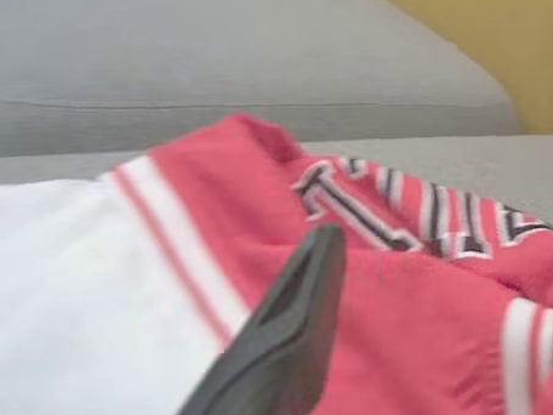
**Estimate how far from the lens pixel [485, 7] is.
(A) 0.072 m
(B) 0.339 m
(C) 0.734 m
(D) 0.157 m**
(C) 0.734 m

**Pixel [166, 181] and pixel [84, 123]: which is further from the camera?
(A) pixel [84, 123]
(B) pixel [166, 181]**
(A) pixel [84, 123]

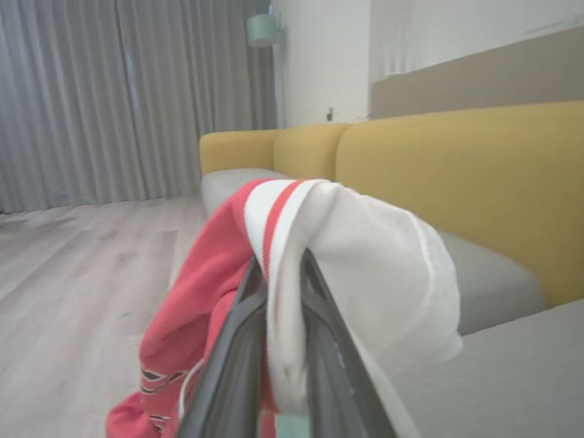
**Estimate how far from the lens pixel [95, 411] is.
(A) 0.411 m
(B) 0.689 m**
(B) 0.689 m

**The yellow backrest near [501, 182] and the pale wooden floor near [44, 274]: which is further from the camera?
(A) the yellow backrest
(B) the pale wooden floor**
(B) the pale wooden floor

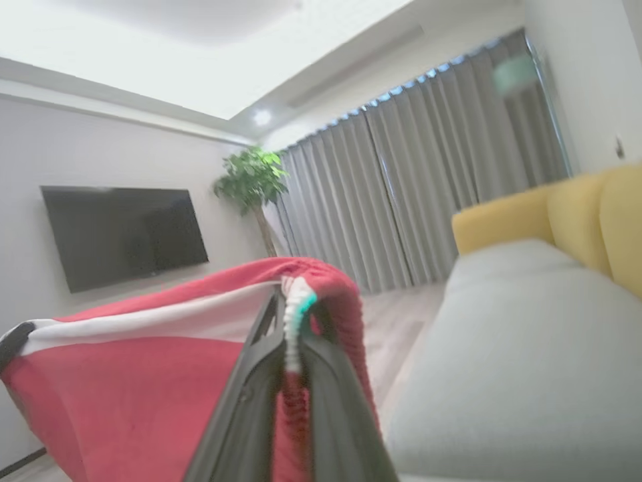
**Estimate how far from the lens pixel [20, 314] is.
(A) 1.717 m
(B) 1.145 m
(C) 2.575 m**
(A) 1.717 m

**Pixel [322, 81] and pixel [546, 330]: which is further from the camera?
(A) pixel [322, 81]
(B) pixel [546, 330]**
(A) pixel [322, 81]

